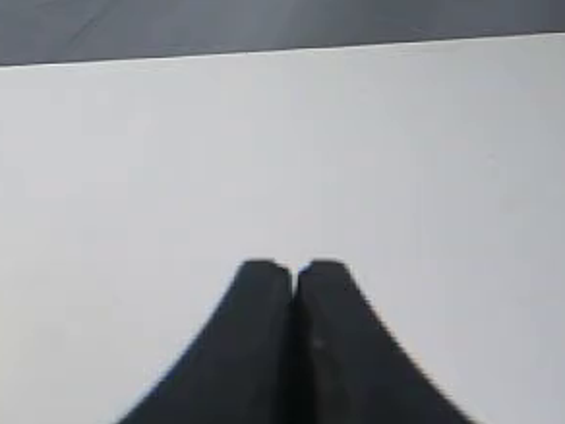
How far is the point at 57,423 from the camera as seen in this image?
0.390 m

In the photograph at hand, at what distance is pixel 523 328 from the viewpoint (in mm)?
428

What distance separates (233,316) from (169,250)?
1.272 ft

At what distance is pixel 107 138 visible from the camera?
0.589 metres

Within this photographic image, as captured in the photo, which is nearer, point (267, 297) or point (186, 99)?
point (267, 297)

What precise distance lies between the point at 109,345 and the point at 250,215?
4.50 inches

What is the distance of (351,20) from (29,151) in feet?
2.381

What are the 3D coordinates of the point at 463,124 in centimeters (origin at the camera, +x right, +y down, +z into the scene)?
(11.1, -5.4, 58.5)

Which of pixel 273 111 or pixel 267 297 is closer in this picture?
pixel 267 297

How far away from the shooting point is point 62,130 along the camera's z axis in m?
0.599

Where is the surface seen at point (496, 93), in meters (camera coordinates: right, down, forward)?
(0.140, -0.077, 0.619)

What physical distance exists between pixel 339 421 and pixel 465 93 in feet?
1.834

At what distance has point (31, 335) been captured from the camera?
1.425 ft

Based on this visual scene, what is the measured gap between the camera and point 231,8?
1.216 meters

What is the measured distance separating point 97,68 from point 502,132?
0.953 ft

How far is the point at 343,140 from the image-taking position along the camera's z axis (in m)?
0.574

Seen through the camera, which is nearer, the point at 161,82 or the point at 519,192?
the point at 519,192

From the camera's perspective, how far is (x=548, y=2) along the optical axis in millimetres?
1233

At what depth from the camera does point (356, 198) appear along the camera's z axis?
1.701 ft

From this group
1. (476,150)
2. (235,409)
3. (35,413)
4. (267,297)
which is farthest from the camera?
(476,150)

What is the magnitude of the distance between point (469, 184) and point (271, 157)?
11.5 cm

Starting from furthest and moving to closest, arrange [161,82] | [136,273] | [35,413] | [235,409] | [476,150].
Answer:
[161,82] → [476,150] → [136,273] → [35,413] → [235,409]

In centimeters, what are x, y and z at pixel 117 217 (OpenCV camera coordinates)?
(-8.9, 0.3, 51.3)
